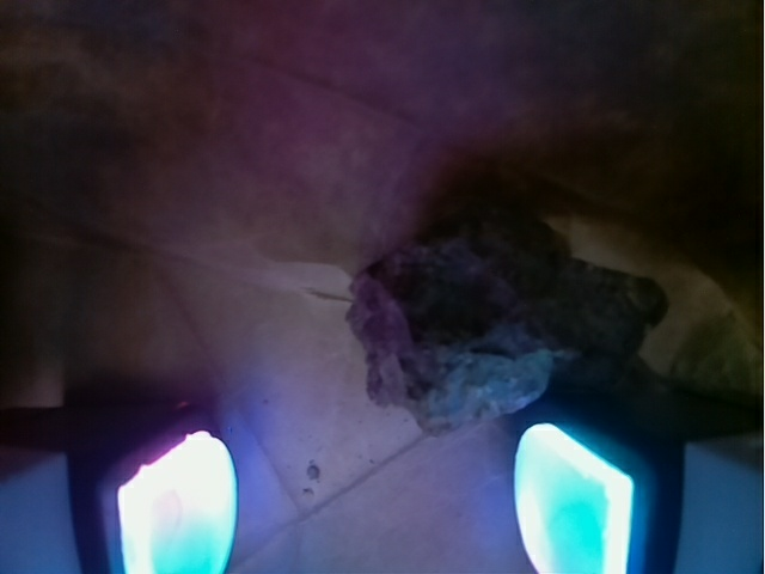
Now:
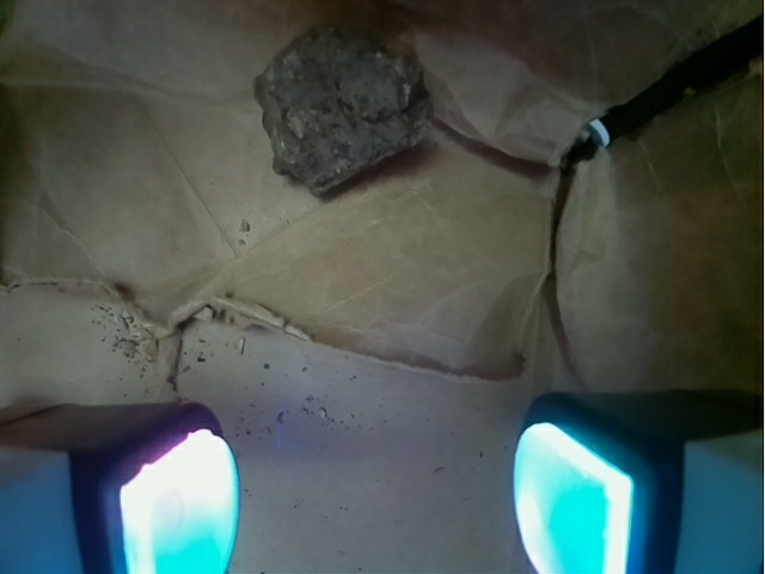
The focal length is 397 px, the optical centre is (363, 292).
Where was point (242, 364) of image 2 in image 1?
out of view
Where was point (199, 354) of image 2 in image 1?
out of view
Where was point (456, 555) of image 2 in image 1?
out of view
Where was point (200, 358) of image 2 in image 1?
out of view
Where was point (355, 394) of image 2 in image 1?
out of view
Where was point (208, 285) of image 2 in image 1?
out of view
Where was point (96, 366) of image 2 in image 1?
out of view
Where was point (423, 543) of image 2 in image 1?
out of view
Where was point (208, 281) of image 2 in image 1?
out of view
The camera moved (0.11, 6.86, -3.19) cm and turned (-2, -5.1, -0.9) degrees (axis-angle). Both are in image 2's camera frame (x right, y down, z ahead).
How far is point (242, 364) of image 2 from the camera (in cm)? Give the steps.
Match in image 1: out of view, so can't triangulate
Estimated depth ≈ 9.2 cm
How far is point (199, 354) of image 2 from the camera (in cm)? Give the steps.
Match in image 1: out of view, so can't triangulate
Estimated depth ≈ 9.2 cm
